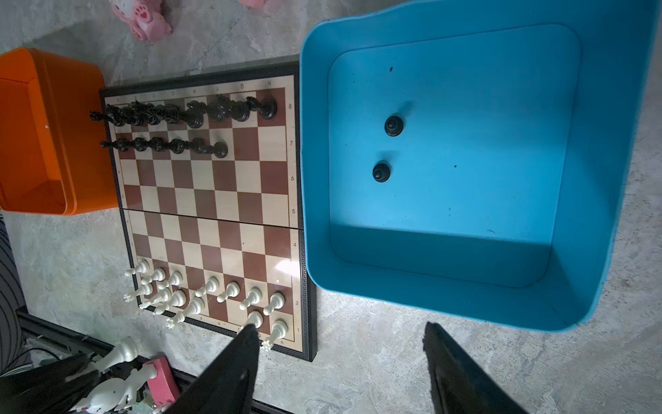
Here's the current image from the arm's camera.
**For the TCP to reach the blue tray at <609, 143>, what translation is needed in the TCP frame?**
Your fingertips get to the blue tray at <609, 143> if you move the hand 14.9 cm to the right, 5.8 cm up and 6.5 cm forward.

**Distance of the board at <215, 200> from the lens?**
Seen from the camera, the board at <215, 200> lies at a depth of 26.1 cm.

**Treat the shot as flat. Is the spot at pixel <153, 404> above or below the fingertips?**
In the shot, the spot at pixel <153, 404> is below the fingertips.

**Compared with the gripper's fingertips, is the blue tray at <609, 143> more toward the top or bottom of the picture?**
The blue tray at <609, 143> is closer to the top edge than the gripper's fingertips.

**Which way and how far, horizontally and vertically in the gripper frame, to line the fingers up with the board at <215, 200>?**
To center the board at <215, 200> on the tool axis, the gripper moves 13.7 cm to the left and 2.7 cm down.

